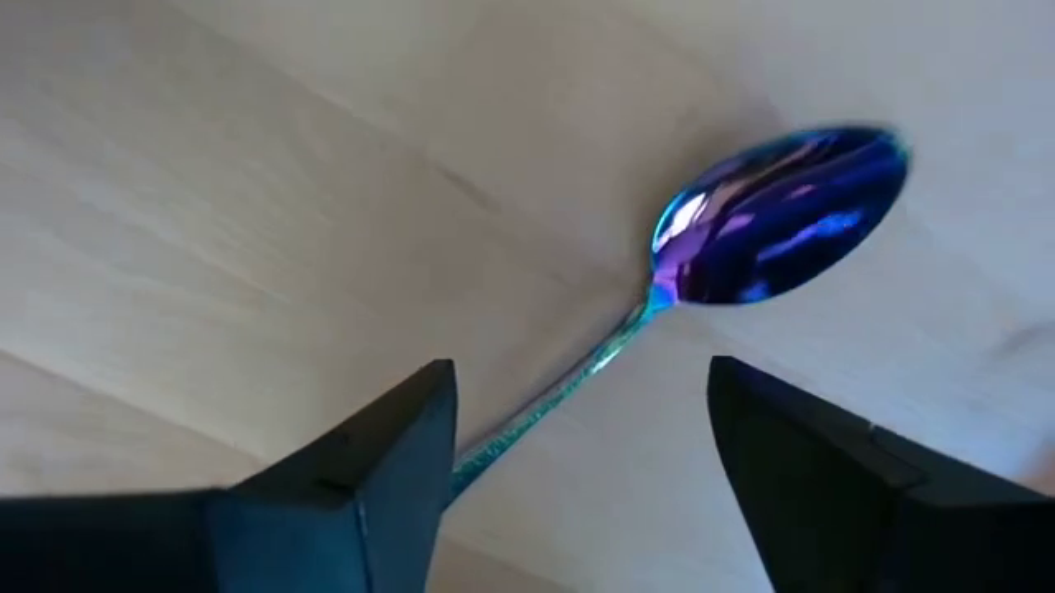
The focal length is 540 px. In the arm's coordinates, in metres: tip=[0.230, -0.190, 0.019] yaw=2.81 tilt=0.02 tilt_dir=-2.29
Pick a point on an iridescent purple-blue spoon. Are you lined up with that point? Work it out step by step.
Iridescent purple-blue spoon: pixel (773, 196)
Going straight down, the gripper lands at: (566, 327)
Offset right in the picture ≈ 0.043 m
Offset up in the picture ≈ 0.036 m
Picture right, in the arm's axes = (cos(yaw), sin(yaw)) = (cos(2.81), sin(2.81)) = (-0.946, 0.326)
Picture up, in the arm's axes = (-sin(yaw), cos(yaw)) = (-0.326, -0.946)
Move = offset right · picture right + offset up · picture up = 0.043 · (-0.946, 0.326) + 0.036 · (-0.326, -0.946) = (-0.052, -0.020) m
New position = tip + move = (0.230, -0.190) + (-0.052, -0.020) = (0.178, -0.210) m
Length of the move = √((-0.052)² + (-0.020)²) = 0.056 m
Lined up (within 0.02 m)? 0.056 ≥ 0.02, so no
